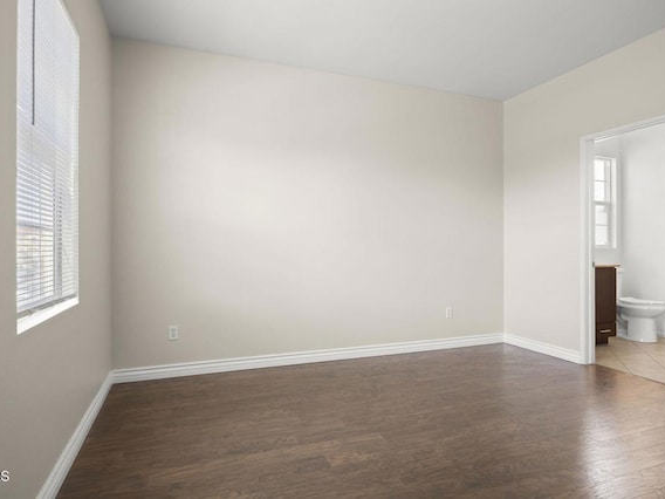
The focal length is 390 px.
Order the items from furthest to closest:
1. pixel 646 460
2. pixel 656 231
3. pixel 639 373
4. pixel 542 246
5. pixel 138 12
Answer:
1. pixel 656 231
2. pixel 542 246
3. pixel 639 373
4. pixel 138 12
5. pixel 646 460

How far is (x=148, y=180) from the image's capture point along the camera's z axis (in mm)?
3323

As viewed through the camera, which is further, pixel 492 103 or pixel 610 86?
pixel 492 103

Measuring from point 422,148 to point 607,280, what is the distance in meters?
2.69

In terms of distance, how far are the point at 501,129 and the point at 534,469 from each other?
388cm

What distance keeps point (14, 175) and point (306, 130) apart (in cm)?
271

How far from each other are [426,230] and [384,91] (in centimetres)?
154

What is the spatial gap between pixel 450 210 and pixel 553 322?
1.58 meters

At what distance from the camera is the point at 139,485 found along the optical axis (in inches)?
72.4

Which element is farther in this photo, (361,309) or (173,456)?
(361,309)

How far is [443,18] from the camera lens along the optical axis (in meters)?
3.01

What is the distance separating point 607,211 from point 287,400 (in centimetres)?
519

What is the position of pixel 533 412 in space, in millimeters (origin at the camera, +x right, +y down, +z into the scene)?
(1358, 1104, 2654)

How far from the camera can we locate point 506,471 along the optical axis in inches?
76.8

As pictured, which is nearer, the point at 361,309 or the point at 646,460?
the point at 646,460

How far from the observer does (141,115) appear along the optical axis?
3.30 meters

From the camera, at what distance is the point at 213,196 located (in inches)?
138

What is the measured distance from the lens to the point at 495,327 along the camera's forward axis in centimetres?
465

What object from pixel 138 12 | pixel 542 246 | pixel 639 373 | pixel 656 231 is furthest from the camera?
pixel 656 231

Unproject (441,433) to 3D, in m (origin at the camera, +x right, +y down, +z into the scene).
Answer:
(0.66, 1.10, 2.35)

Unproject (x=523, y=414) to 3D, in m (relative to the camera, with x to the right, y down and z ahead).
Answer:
(1.28, 1.10, 2.63)

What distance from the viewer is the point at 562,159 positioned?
399 cm

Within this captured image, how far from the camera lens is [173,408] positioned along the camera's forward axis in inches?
108
